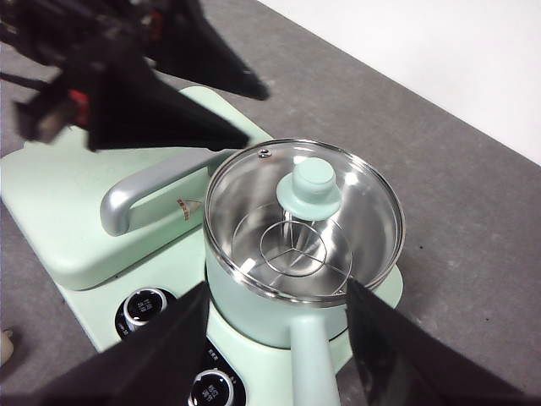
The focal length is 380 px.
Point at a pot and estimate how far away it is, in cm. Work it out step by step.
Position in the image: (267, 220)
Edges: (255, 340), (333, 146)
Size in the image = sqrt((333 - 255)^2 + (340 - 146)^2) = 209 px
Actual size ≈ 17.8 cm
Depth = focal length * actual size / size in the image = 380 * 17.8 / 209 = 32.4 cm
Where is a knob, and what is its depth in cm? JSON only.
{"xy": [145, 302], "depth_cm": 30.5}
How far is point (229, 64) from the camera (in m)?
0.244
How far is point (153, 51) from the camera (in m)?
0.249
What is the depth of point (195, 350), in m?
0.105
